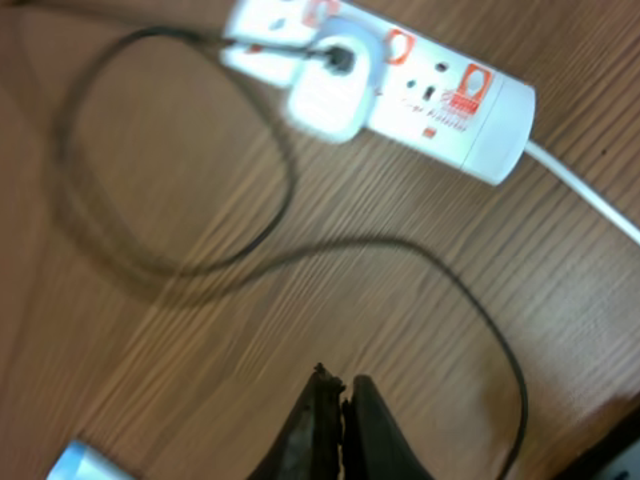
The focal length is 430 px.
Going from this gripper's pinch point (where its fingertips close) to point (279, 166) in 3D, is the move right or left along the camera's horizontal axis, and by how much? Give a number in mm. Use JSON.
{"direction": "left", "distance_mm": 36}

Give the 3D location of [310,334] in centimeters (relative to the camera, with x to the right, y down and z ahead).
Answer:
(-0.8, 7.9, 36.6)

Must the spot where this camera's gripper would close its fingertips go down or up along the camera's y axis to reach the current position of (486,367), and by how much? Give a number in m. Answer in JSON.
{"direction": "down", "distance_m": 0.069}

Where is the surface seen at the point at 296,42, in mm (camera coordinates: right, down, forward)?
(-14, -128, 279)

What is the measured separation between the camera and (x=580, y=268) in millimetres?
306

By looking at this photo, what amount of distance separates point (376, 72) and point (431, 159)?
81 mm

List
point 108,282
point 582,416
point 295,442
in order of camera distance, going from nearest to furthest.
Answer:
point 295,442 → point 582,416 → point 108,282

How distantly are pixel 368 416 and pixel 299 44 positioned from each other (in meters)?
0.260

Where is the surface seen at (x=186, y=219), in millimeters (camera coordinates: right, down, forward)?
(-108, -17, 359)

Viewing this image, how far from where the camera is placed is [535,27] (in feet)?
0.887

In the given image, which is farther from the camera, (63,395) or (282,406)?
(63,395)

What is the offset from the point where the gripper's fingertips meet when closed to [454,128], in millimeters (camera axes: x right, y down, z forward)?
(81, -107, 180)

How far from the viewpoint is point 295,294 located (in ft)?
1.175

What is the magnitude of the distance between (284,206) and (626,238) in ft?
0.826

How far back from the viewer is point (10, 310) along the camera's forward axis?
422 mm

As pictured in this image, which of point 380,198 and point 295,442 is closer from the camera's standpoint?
point 295,442

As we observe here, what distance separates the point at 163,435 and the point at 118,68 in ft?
1.091

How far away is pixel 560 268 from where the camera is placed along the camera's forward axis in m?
0.309

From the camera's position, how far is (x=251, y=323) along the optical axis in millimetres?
374

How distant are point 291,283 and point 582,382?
0.246 m

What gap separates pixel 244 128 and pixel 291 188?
0.185 ft

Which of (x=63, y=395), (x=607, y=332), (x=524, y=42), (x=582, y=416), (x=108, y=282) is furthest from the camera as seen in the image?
(x=63, y=395)

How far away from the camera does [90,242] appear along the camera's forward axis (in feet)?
1.258

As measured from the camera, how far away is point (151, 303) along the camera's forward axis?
38.9 centimetres

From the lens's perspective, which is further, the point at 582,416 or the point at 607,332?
the point at 582,416

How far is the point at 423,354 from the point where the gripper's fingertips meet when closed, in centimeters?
27.4

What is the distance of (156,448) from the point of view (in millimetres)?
436
